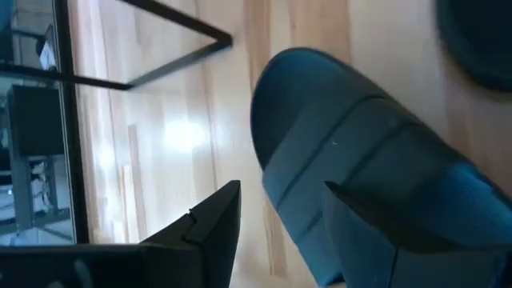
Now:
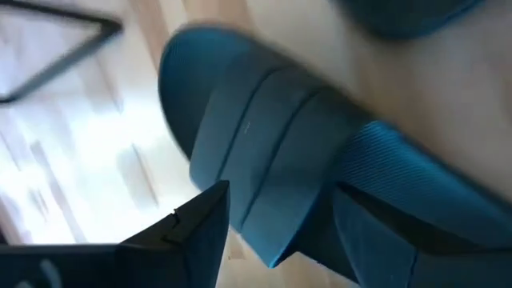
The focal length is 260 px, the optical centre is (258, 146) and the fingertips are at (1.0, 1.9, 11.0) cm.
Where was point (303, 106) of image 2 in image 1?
[395, 135]
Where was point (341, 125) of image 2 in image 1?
[428, 159]
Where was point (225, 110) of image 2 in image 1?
[311, 130]
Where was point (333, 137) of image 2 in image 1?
[417, 170]
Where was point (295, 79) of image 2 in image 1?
[391, 109]
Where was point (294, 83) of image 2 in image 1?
[391, 112]
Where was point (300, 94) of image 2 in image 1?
[394, 123]
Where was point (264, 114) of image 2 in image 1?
[352, 136]
